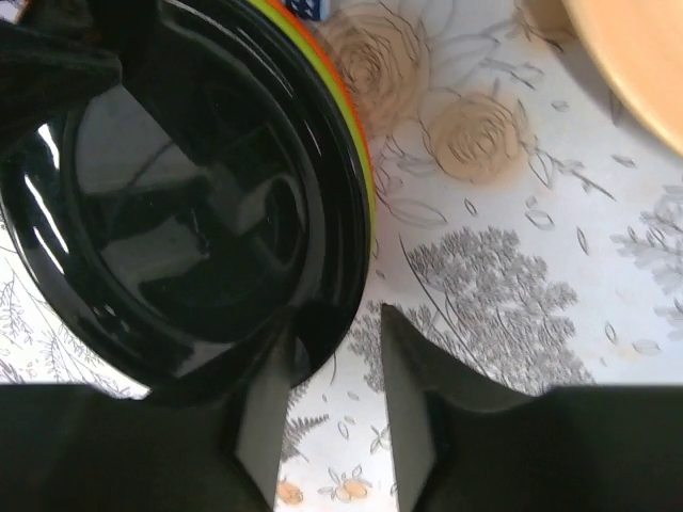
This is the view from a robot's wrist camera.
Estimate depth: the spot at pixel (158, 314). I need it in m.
Around 0.172 metres.
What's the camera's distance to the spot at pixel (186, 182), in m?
It's roughly 0.153 metres from the lens.
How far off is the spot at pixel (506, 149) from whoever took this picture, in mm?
Around 130 millimetres.
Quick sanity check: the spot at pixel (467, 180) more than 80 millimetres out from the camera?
yes
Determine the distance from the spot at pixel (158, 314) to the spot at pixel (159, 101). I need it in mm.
My estimate is 83 millimetres.
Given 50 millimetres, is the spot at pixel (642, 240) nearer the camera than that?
no
